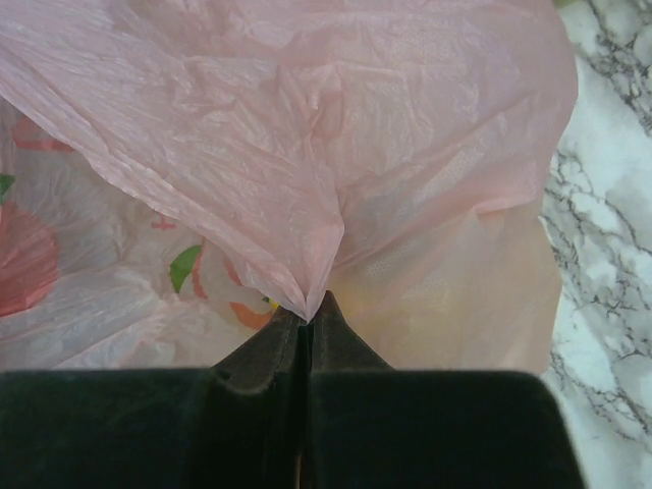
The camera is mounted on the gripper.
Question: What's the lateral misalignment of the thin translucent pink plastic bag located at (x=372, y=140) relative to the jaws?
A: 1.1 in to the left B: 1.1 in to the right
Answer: B: 1.1 in to the right

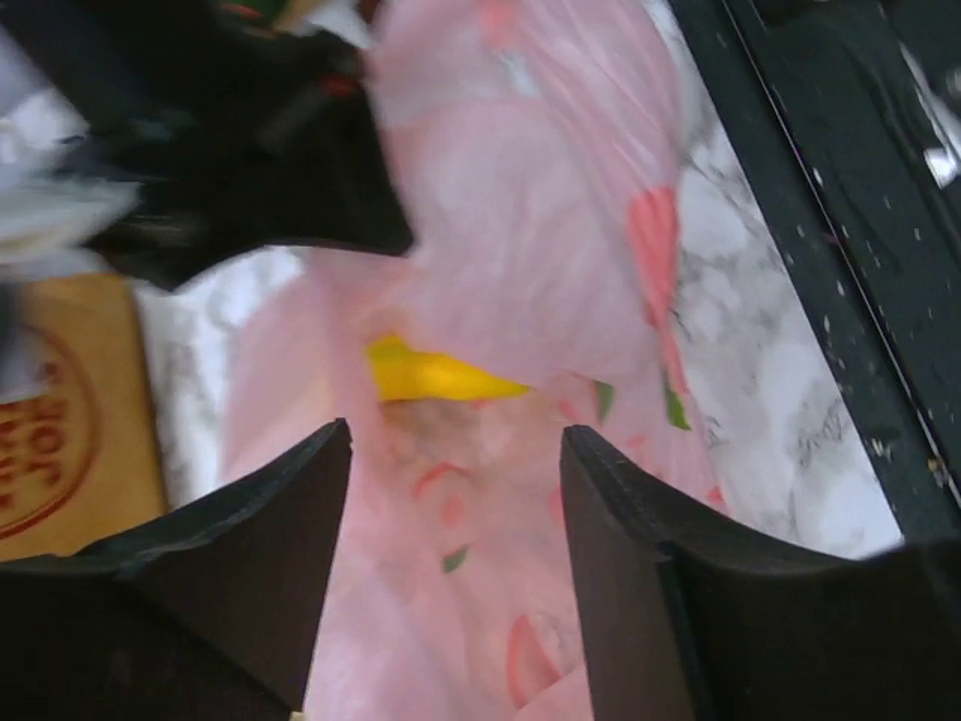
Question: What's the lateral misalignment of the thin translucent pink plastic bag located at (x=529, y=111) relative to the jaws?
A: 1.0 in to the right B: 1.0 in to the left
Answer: A: 1.0 in to the right

